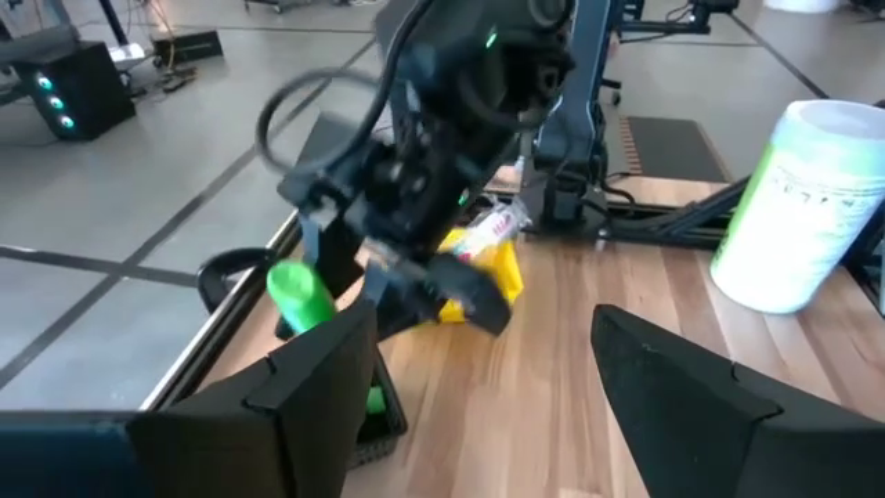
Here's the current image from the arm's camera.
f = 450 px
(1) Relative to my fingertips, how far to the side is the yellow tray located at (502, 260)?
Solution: 0.056 m to the right.
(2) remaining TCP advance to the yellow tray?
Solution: 0.401 m.
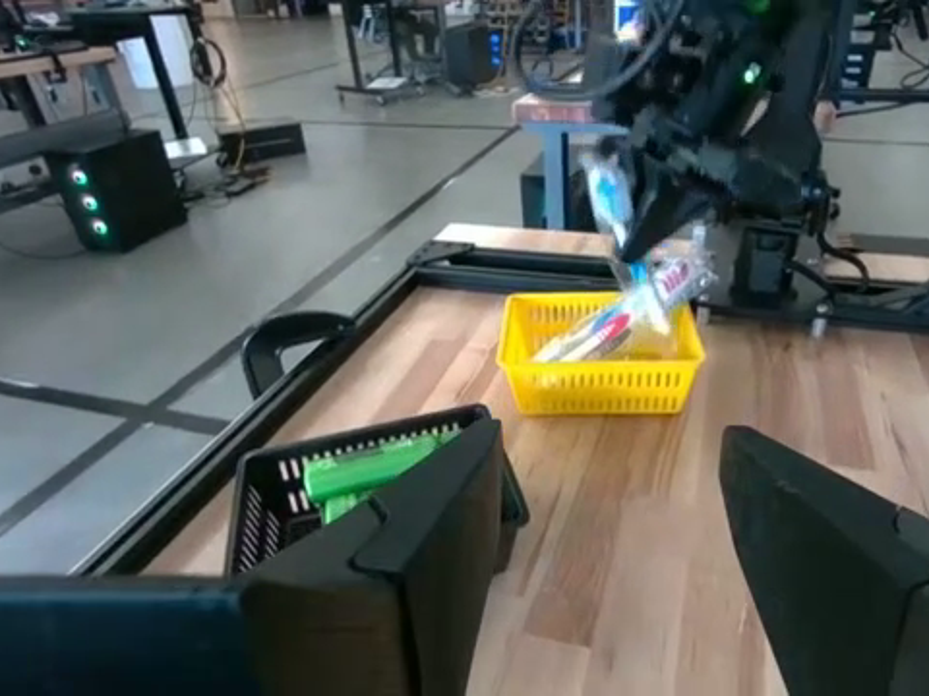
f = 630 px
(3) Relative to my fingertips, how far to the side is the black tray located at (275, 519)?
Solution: 0.188 m to the left.
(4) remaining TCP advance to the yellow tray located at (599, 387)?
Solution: 0.336 m.
